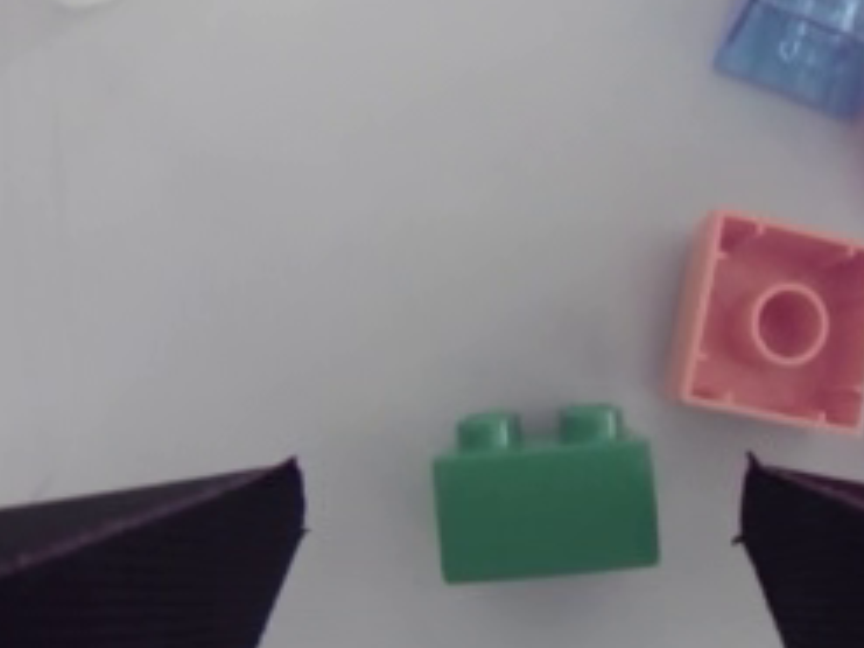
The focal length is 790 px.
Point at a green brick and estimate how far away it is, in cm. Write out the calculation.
Pixel: (550, 495)
Endpoints: (437, 502), (653, 482)
Span in pixels = √((653 - 437)² + (502 - 482)²) = 217 px
Real span ≈ 2.9 cm
Distance from the camera = focal length × real span / span in pixels = 790 × 2.9 / 217 = 10.6 cm
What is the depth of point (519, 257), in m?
0.144
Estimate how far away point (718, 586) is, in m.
0.137
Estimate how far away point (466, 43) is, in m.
0.149
